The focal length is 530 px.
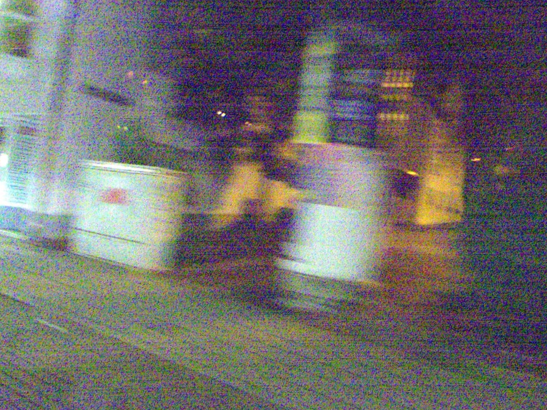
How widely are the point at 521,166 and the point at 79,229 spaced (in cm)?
764

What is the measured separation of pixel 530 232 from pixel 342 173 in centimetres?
310

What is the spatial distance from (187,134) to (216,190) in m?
1.70

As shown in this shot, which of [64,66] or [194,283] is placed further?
[64,66]

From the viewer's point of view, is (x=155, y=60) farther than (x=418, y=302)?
Yes

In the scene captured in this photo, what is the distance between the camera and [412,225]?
84.5 ft

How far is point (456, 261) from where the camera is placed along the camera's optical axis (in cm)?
610

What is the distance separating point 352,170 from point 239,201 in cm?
765

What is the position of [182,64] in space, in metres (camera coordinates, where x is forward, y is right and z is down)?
(12.77, -2.07, -3.15)

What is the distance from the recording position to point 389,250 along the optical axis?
45.7 feet

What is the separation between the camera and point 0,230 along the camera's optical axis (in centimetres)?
1185

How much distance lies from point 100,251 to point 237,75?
14.4 feet

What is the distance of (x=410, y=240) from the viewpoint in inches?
709

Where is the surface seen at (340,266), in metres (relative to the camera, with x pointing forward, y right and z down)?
(7.42, 0.97, 0.84)

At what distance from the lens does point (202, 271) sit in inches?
366

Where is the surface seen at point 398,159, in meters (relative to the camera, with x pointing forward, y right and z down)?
(27.30, 6.61, -2.33)

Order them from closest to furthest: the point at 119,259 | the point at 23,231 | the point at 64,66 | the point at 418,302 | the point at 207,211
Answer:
the point at 418,302
the point at 119,259
the point at 64,66
the point at 23,231
the point at 207,211

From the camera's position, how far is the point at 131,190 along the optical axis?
9203 mm

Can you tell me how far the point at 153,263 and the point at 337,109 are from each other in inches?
152

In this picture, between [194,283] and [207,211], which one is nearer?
[194,283]

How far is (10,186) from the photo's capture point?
39.3 feet

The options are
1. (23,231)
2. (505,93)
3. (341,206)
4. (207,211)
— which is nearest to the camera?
(505,93)

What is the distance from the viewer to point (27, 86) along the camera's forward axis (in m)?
11.4
